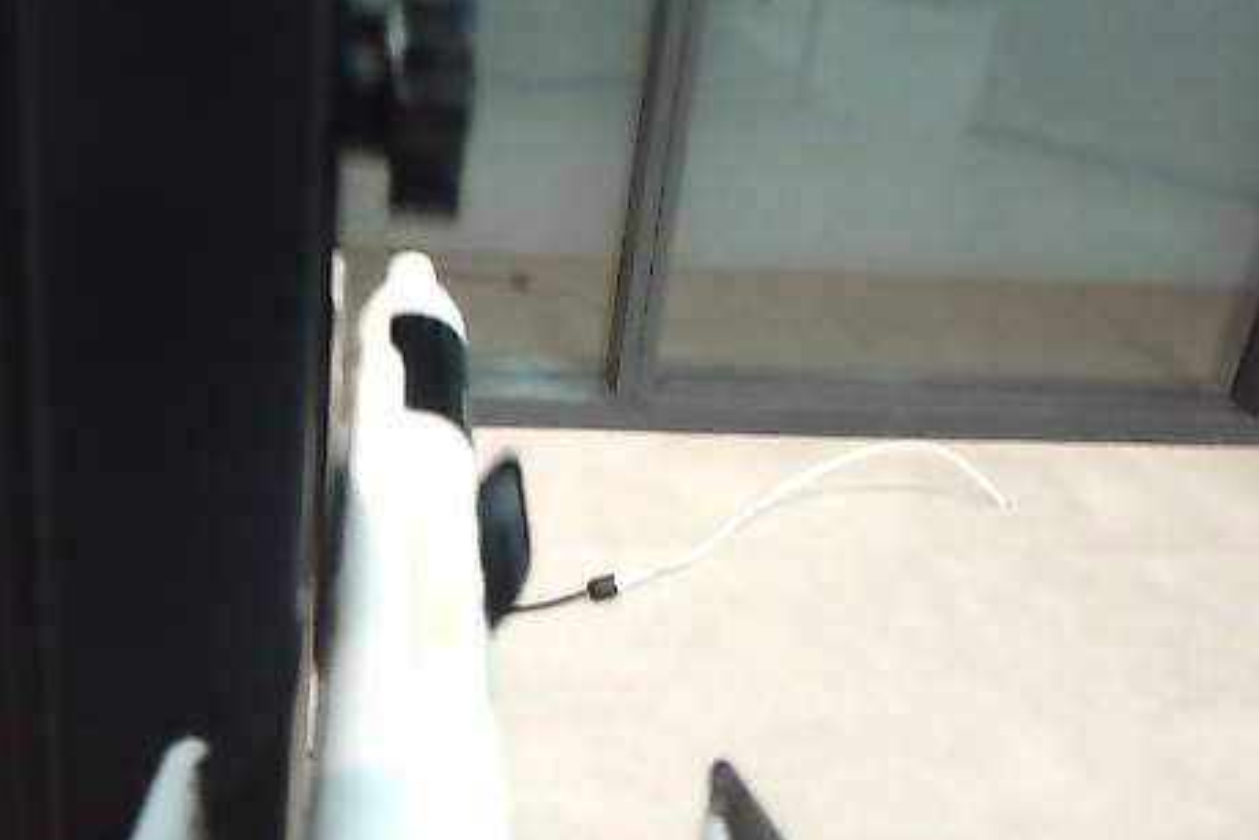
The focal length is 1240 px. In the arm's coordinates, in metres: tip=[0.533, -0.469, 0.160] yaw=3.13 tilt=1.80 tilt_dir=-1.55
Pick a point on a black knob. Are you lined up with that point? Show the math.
Black knob: at (412, 111)
Spot straight below the gripper: (458, 778)
Gap right in the image ≈ -0.009 m
Gap up in the image ≈ 0.012 m
Image right, in the arm's axes = (cos(yaw), sin(yaw)) = (cos(3.13), sin(3.13)) = (-1.000, 0.012)
Image up, in the arm's axes = (-sin(yaw), cos(yaw)) = (-0.012, -1.000)
Move = gap right × image right + gap up × image up = -0.009 × (-1.000, 0.012) + 0.012 × (-0.012, -1.000) = (0.009, -0.012) m
Goal = tip + move = (0.533, -0.469) + (0.009, -0.012) = (0.542, -0.481) m
Distance to move = √(0.009² + (-0.012)²) = 0.015 m
Lined up (within 0.02 m)? 0.015 < 0.02, so yes
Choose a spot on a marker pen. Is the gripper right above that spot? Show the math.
Marker pen: at (412, 682)
Spot straight below the gripper: (458, 778)
Gap right in the image ≈ -0.005 m
Gap up in the image ≈ 0.006 m
Image right, in the arm's axes = (cos(yaw), sin(yaw)) = (cos(3.13), sin(3.13)) = (-1.000, 0.012)
Image up, in the arm's axes = (-sin(yaw), cos(yaw)) = (-0.012, -1.000)
Move = gap right × image right + gap up × image up = -0.005 × (-1.000, 0.012) + 0.006 × (-0.012, -1.000) = (0.005, -0.006) m
Goal = tip + move = (0.533, -0.469) + (0.005, -0.006) = (0.538, -0.475) m
Distance to move = √(0.005² + (-0.006)²) = 0.008 m
Lined up (within 0.02 m)? 0.008 < 0.02, so yes
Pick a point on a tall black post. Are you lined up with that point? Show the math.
Tall black post: at (97, 267)
Spot straight below the gripper: (458, 778)
Gap right in the image ≈ -0.029 m
Gap up in the image ≈ 0.002 m
Image right, in the arm's axes = (cos(yaw), sin(yaw)) = (cos(3.13), sin(3.13)) = (-1.000, 0.012)
Image up, in the arm's axes = (-sin(yaw), cos(yaw)) = (-0.012, -1.000)
Move = gap right × image right + gap up × image up = -0.029 × (-1.000, 0.012) + 0.002 × (-0.012, -1.000) = (0.029, -0.002) m
Goal = tip + move = (0.533, -0.469) + (0.029, -0.002) = (0.562, -0.471) m
Distance to move = √(0.029² + (-0.002)²) = 0.029 m
Lined up (within 0.02 m)? 0.029 ≥ 0.02, so no
